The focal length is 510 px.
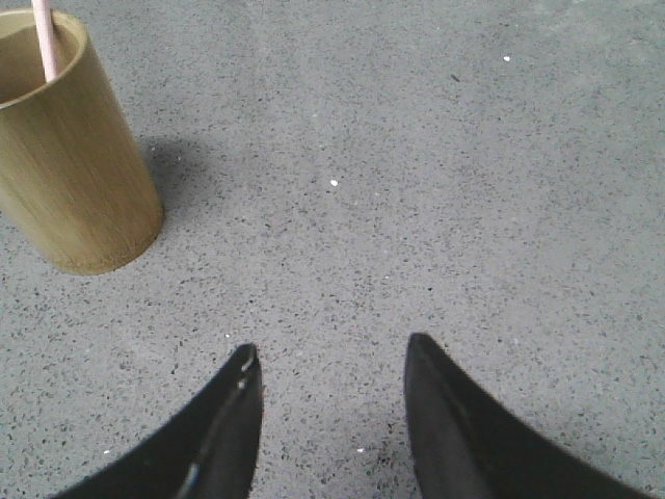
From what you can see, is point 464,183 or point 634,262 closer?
point 634,262

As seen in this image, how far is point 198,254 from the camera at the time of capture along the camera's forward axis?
325 mm

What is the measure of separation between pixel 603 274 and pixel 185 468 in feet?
0.996

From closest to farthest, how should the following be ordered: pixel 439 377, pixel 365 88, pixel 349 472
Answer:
pixel 439 377, pixel 349 472, pixel 365 88

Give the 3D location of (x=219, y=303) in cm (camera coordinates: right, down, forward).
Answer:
(-6.5, 3.9, 30.3)

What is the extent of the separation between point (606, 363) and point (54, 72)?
32.9 cm

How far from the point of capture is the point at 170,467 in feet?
0.224

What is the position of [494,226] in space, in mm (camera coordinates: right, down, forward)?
(107, -7, 333)

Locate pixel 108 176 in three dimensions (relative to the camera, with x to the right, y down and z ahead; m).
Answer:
(-0.116, -0.032, 0.270)

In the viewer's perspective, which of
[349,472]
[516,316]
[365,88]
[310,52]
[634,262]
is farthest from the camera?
[310,52]

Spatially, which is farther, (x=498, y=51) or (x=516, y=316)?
(x=498, y=51)

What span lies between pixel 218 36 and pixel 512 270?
1.091 ft

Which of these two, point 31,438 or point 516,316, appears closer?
point 31,438

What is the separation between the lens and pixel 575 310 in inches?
11.66

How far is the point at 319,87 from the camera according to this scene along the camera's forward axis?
423mm

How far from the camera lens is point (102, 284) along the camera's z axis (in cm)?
31.2

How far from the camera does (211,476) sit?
7.1cm

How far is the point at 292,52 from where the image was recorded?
45.4cm

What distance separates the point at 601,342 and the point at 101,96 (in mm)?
291

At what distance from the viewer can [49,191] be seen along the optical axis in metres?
0.252

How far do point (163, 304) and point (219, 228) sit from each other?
0.203ft

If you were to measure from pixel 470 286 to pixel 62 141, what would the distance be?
230 millimetres

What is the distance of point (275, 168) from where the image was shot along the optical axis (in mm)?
368
